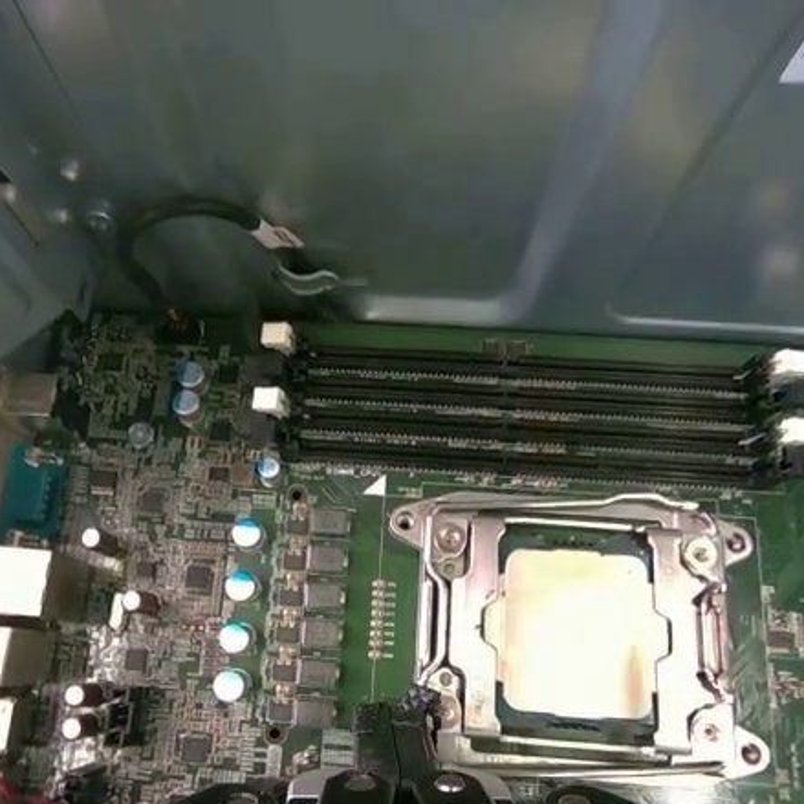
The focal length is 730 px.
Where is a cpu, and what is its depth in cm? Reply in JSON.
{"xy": [579, 632], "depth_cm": 19.5}
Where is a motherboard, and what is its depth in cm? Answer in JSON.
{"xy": [169, 532], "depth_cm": 21.5}
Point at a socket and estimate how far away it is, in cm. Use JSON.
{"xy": [451, 552], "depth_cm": 20.5}
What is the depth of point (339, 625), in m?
0.202
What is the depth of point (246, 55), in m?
0.137
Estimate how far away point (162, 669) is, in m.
0.204
